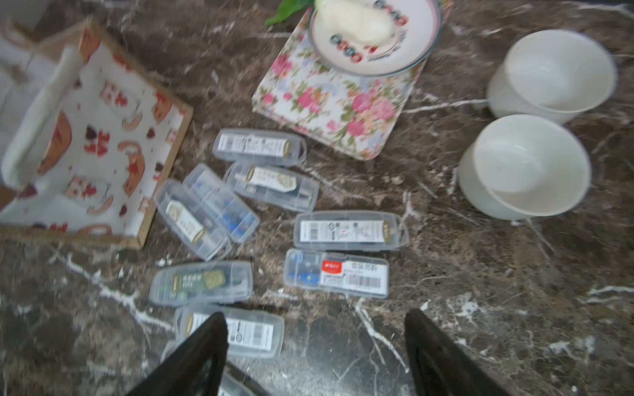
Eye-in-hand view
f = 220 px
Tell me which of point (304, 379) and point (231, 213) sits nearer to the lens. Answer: point (304, 379)
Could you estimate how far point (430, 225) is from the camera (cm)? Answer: ~28.3 cm
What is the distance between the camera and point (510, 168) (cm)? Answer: ~27.9 cm
